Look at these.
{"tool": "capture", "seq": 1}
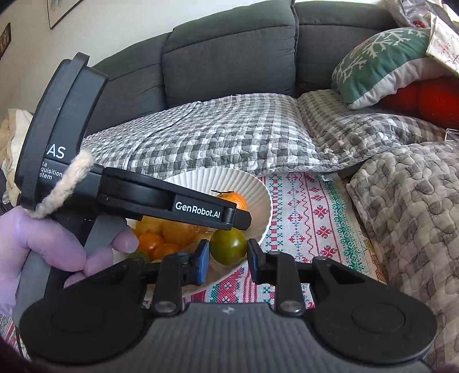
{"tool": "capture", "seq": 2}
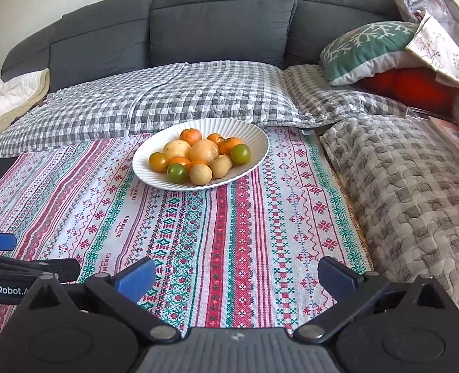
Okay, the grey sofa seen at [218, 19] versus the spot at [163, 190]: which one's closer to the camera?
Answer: the spot at [163, 190]
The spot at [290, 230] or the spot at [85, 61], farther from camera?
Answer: the spot at [85, 61]
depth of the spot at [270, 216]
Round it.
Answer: 31 cm
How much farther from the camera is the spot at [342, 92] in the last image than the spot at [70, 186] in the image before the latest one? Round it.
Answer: 39 cm
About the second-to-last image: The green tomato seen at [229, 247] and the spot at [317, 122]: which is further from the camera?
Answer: the spot at [317, 122]
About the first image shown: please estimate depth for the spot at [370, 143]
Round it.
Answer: 24 cm
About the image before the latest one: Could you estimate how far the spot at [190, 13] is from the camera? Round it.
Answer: 78 cm
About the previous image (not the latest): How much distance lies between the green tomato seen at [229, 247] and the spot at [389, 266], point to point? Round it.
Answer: 17 cm
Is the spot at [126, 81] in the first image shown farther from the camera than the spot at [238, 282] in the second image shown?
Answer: yes
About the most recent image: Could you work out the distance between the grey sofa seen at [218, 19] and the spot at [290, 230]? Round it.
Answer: 87 cm
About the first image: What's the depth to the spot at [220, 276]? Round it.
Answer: 16 cm
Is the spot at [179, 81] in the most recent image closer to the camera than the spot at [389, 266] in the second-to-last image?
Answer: no
